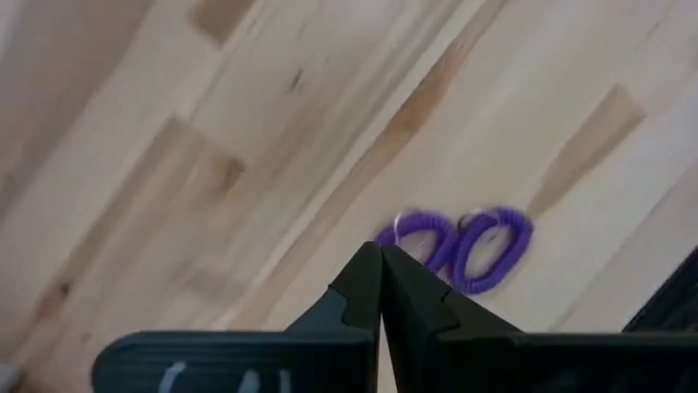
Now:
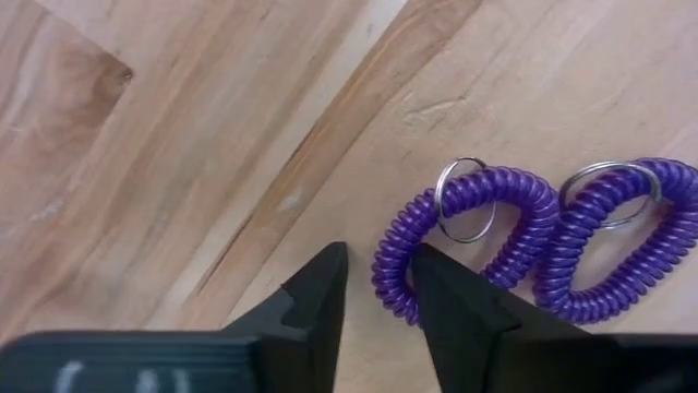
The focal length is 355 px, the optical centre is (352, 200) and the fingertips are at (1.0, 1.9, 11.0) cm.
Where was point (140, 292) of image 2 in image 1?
[236, 281]
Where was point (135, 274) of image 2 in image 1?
[237, 269]
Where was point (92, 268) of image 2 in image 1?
[212, 266]
